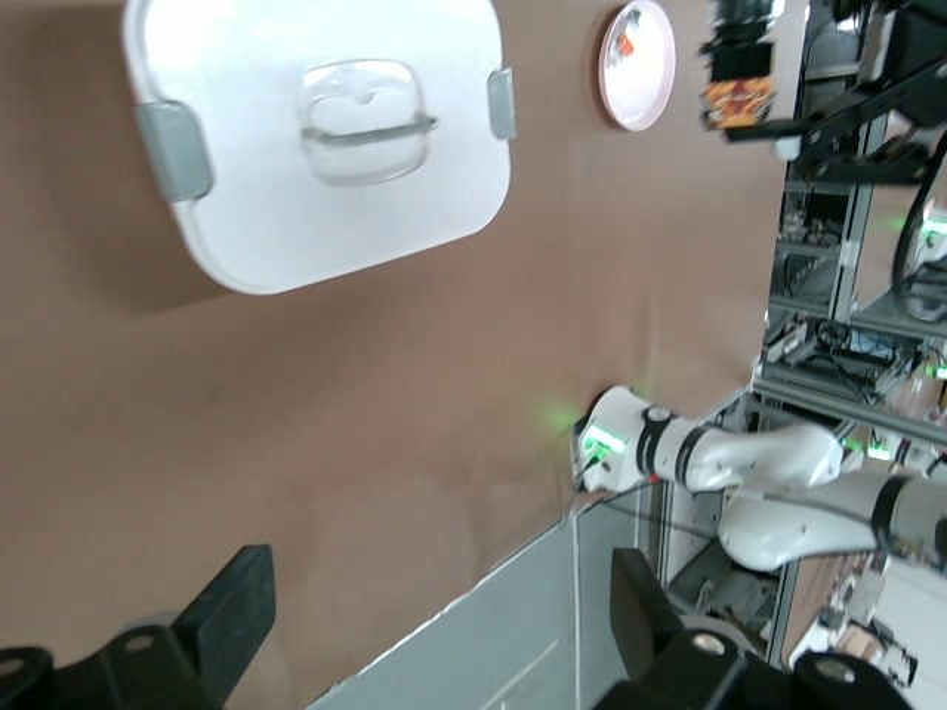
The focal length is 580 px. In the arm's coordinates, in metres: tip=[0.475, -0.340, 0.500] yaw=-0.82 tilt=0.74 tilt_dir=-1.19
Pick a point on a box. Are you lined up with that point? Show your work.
Box: pixel (296, 222)
Going straight down, the gripper lands at: (116, 298)
Offset right in the picture ≈ 0.117 m
Offset up in the picture ≈ 0.070 m
Picture right, in the arm's axes = (cos(yaw), sin(yaw)) = (cos(-0.82), sin(-0.82)) = (0.682, -0.731)
Picture up, in the arm's axes = (-sin(yaw), cos(yaw)) = (0.731, 0.682)
Move = offset right × picture right + offset up × picture up = 0.117 × (0.682, -0.731) + 0.070 × (0.731, 0.682) = (0.131, -0.038) m
Goal = tip + move = (0.475, -0.340) + (0.131, -0.038) = (0.606, -0.378) m
Distance to move = √(0.131² + (-0.038)²) = 0.136 m
Lined up (within 0.02 m)? 0.136 ≥ 0.02, so no
